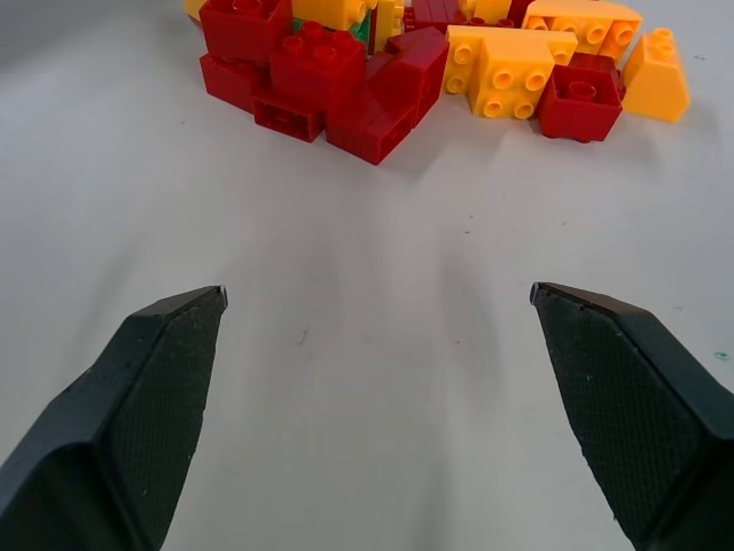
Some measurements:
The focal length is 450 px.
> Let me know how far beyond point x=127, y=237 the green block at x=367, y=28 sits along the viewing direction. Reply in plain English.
Something like 4.0 centimetres.
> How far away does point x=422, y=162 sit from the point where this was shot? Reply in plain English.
It's roughly 21.3 centimetres from the lens.
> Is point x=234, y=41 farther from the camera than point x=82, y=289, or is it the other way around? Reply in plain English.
The more distant is point x=234, y=41.
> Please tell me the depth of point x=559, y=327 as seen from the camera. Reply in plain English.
Its depth is about 9.3 centimetres.
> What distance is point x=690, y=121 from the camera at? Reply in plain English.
Roughly 23.7 centimetres from the viewpoint.
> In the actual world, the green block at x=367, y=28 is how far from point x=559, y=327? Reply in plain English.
About 18.3 centimetres, straight-line.
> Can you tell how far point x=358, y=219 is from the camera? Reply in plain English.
Looks like 19.1 centimetres.
